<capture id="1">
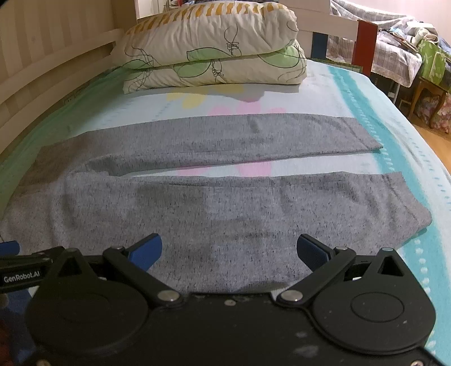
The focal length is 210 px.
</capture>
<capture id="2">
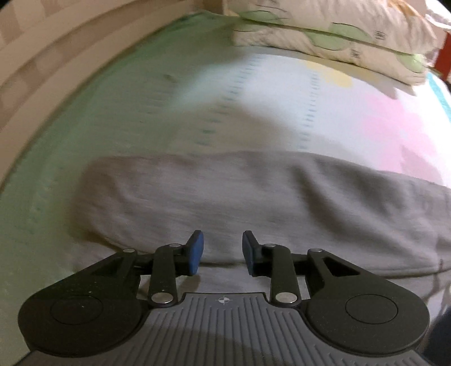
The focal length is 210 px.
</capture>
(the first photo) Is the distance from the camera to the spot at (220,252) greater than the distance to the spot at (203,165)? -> No
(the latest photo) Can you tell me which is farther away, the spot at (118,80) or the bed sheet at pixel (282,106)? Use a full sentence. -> Given the spot at (118,80) and the bed sheet at pixel (282,106), the farther one from the lens is the spot at (118,80).
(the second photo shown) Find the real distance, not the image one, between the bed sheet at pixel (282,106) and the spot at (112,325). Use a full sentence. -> The spot at (112,325) lies at a distance from the bed sheet at pixel (282,106) of about 39cm.
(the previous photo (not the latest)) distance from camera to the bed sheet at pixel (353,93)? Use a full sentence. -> From where the picture was taken, the bed sheet at pixel (353,93) is about 55cm away.
